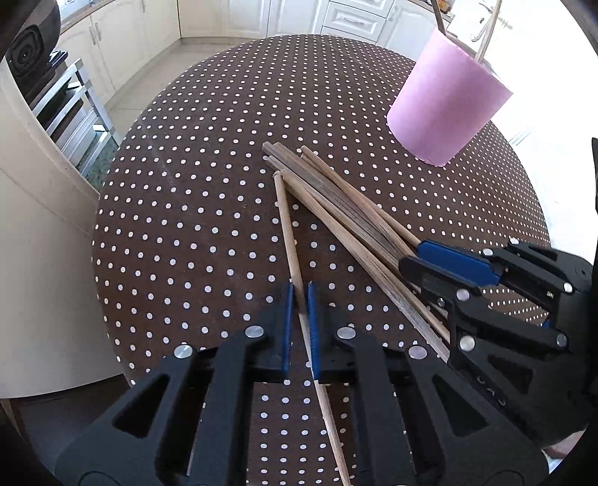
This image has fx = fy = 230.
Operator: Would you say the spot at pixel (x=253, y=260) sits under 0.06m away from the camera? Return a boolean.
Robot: False
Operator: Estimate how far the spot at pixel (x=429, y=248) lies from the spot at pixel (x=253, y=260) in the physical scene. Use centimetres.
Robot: 11cm
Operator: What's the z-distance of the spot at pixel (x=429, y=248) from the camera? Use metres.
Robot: 0.12m
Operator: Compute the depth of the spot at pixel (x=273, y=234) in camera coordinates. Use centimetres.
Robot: 15cm
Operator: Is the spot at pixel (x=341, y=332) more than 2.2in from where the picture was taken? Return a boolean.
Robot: True
